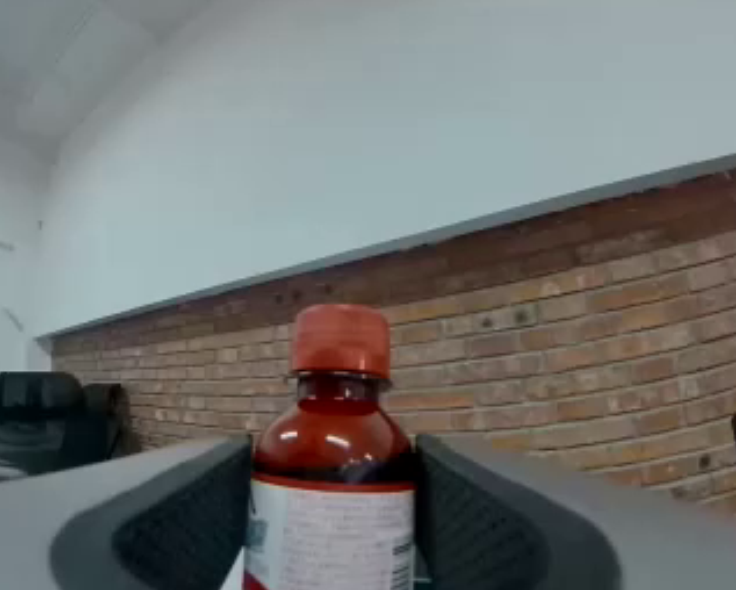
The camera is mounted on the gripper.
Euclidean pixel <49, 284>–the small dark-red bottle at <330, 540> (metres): 3.0
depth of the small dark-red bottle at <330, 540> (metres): 0.1
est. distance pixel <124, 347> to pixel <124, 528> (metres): 2.0
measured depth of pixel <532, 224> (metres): 0.8
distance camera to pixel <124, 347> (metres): 1.6
